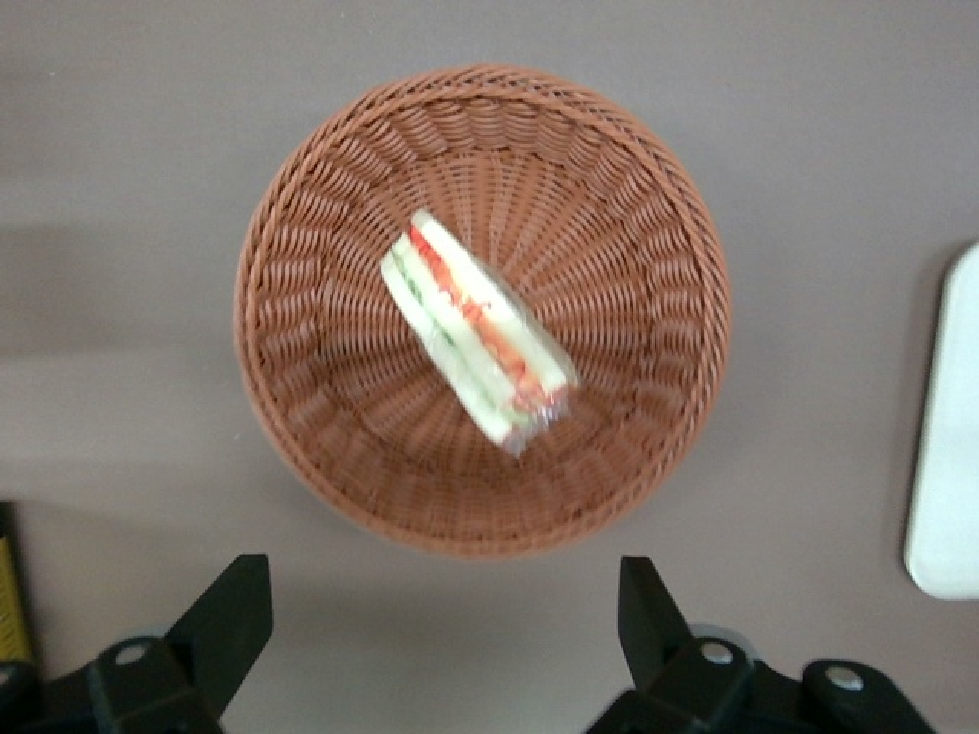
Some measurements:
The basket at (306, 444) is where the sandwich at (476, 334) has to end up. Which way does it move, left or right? left
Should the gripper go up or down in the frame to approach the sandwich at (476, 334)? up
